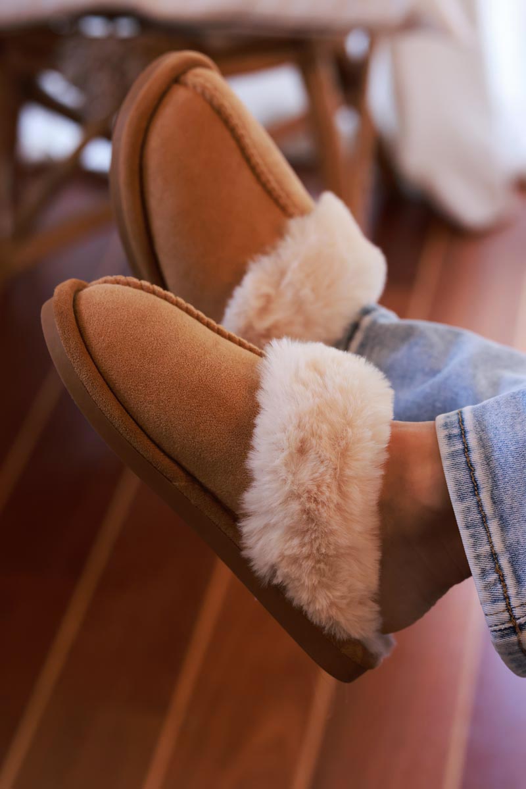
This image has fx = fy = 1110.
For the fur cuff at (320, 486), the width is 6 cm.
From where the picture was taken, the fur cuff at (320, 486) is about 53 cm away.
